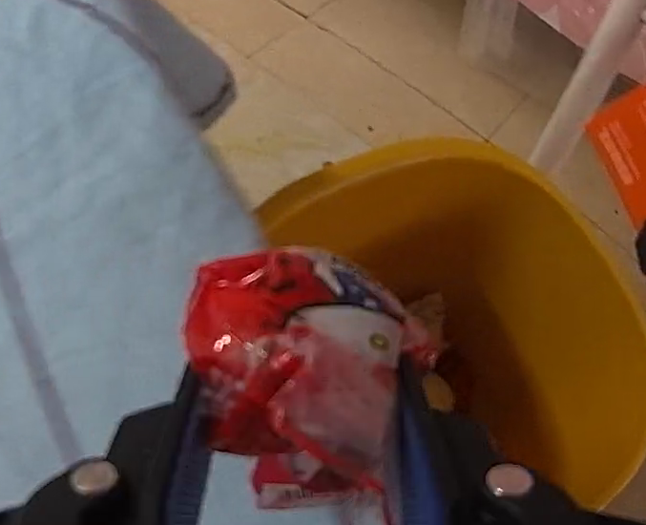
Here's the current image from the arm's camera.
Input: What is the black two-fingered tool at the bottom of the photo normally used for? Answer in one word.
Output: Gripping
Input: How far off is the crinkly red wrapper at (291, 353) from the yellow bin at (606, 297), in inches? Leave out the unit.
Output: 10.9
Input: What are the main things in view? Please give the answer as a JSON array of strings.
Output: ["black gripper", "red plastic wrapper", "yellow bin", "light blue fabric", "tiled floor", "white pole", "orange item"]
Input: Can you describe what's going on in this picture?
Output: A black gripper is holding a crumpled, shiny wrapper next to an open round container. Light blue fabric covers the left side, and a tiled floor is visible in the background.
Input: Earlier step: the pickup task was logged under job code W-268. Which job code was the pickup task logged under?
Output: The pickup task was logged under job code W-268.
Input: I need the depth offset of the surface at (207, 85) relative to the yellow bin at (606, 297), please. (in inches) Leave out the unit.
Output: 3.3
